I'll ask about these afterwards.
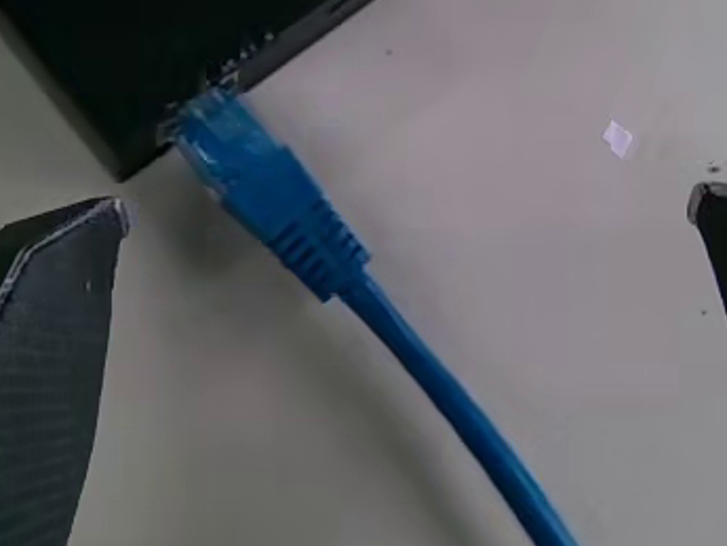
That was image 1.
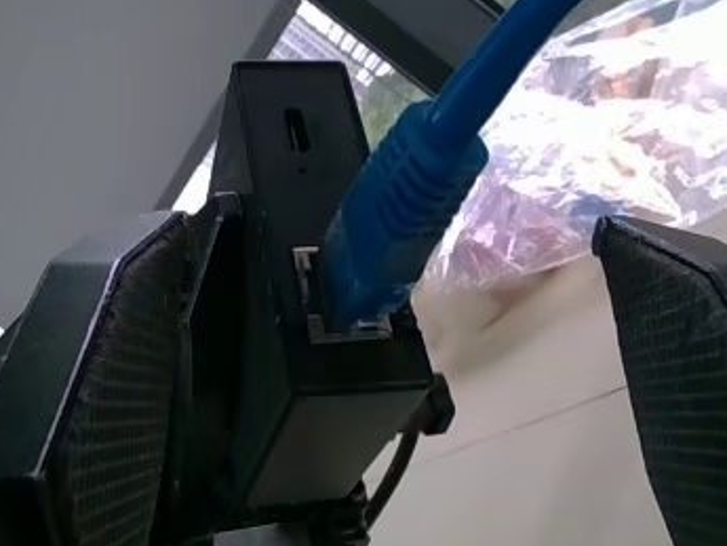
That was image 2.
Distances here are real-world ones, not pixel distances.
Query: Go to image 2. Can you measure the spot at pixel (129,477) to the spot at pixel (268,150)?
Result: Roughly 0.069 m.
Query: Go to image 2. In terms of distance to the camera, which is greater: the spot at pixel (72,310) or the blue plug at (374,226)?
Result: The blue plug at (374,226) is more distant.
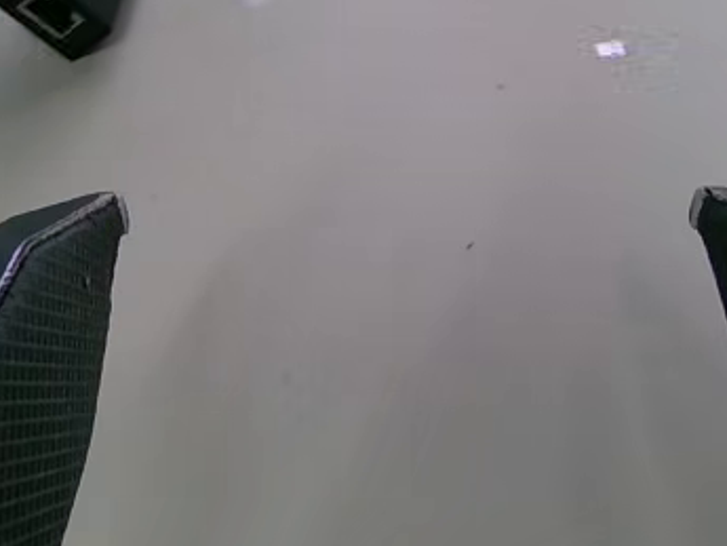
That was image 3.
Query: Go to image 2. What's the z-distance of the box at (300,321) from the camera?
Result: Roughly 0.117 m from the viewpoint.
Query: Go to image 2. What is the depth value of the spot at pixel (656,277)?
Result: 0.088 m, roughly.
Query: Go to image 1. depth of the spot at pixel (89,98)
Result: Maybe 0.114 m.
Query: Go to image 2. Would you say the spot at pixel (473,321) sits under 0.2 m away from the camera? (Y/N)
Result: N
